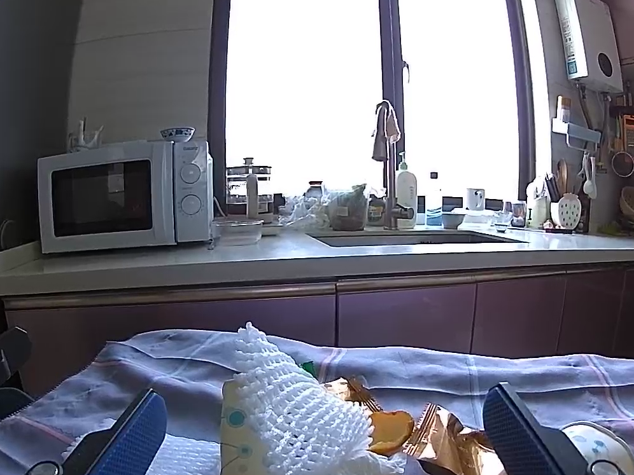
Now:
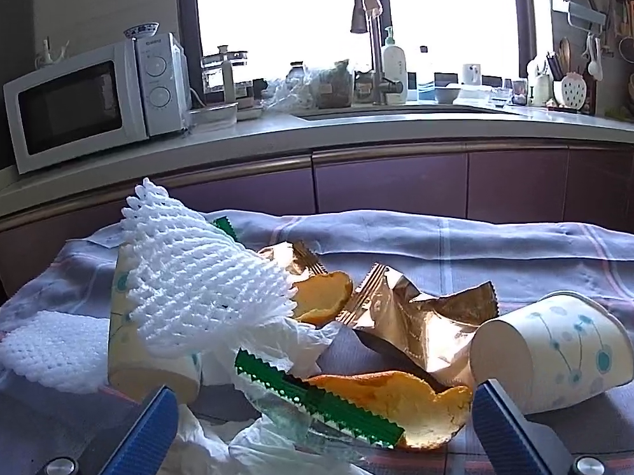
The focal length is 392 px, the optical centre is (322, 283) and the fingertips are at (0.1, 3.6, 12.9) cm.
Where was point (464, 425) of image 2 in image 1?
out of view
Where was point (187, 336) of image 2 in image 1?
[311, 471]
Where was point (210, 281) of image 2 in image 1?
[320, 424]
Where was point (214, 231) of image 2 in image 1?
[305, 375]
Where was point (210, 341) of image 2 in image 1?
[323, 473]
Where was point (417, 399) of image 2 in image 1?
out of view
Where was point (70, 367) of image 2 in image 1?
out of view
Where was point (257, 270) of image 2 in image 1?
[348, 413]
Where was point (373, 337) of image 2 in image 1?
[435, 466]
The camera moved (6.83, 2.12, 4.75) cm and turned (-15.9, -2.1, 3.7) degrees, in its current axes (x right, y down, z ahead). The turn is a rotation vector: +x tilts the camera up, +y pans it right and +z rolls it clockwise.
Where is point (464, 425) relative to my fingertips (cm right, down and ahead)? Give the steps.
Same point in image 1: out of view, so can't triangulate
Depth by eye ≈ 17.6 cm
Right of the camera ≈ 7.0 cm
Down from the camera ≈ 7.0 cm
Offset = (right, down, depth) - fingertips = (7.0, 7.0, 17.6) - (0.1, 3.6, 12.9) = (6.9, 3.4, 4.7) cm
Between the fingers? no
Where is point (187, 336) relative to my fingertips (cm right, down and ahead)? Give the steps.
Same point in image 1: (311, 471)
Lens distortion: large, but it has little effect on this depth
With the camera's turn undone = (311, 471) rotated by (15.9, 2.1, -3.7) degrees = (334, 350)
Parallax in x = 334 - 187 = 147 px
Pixels from centre = 334 - 322 = 12 px
Depth = (focal length * move right - pixels from centre * move ahead) / parallax = (392 * 6.83 - 12 * 4.75) / 147 = (2677.36 - 57) / 147 = 2620.36 / 147 = 17.8 cm
Right of the camera ≈ -6.5 cm
Down from the camera ≈ 2.6 cm
Offset = (right, down, depth) - fingertips = (-6.5, 2.6, 17.8) - (0.1, 3.6, 12.9) = (-6.6, -1.0, 4.9) cm
Between the fingers? no
